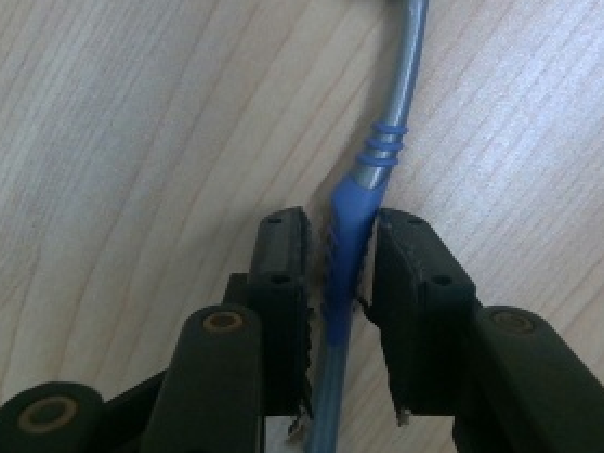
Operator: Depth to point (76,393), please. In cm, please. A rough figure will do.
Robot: 6 cm
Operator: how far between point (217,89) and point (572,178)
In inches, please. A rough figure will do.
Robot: 3 in
